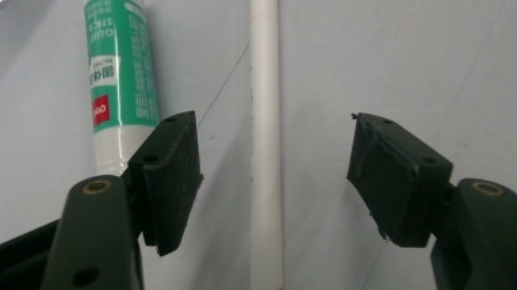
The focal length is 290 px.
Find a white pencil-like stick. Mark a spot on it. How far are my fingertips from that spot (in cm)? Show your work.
Where the fingertips would meet: pixel (268, 149), depth ≈ 10.8 cm
White pencil-like stick: pixel (267, 254), depth ≈ 11.2 cm
Forward = object depth - fingertip depth = 11.2 - 10.8 = 0.4 cm
Right of the fingertips ≈ 0.0 cm
Down from the fingertips ≈ 3.9 cm
Distance = √(forward² + right² + down²) = √(0.4² + 0.0² + 3.9²) = 3.9 cm
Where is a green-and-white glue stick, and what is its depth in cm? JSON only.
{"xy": [121, 73], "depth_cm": 11.2}
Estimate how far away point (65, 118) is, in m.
0.137
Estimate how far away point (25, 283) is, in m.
0.063
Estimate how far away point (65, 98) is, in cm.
13.9
